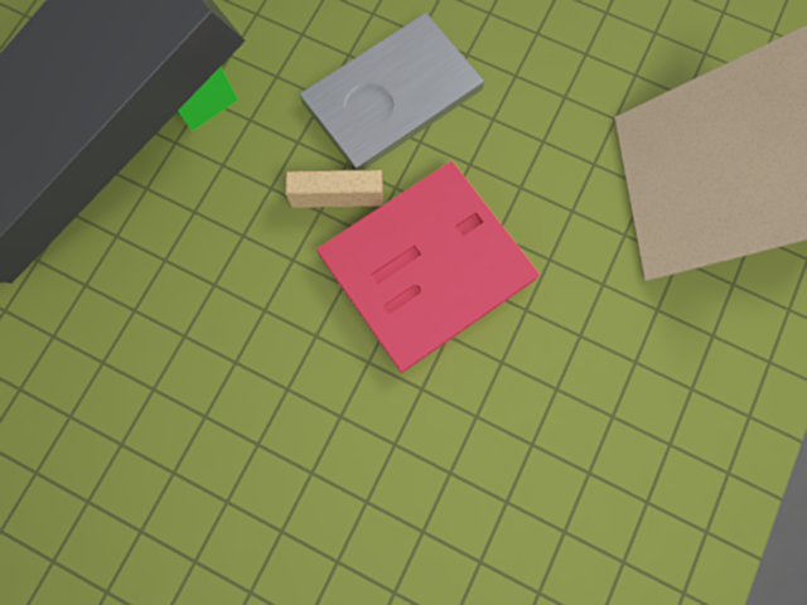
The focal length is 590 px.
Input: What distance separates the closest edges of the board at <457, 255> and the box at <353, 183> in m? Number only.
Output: 0.004
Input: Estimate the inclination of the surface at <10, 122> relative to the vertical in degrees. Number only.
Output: 72
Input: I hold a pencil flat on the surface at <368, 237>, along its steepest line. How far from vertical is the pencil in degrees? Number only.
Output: 90
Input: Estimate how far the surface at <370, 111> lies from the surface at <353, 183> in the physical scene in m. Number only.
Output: 0.055
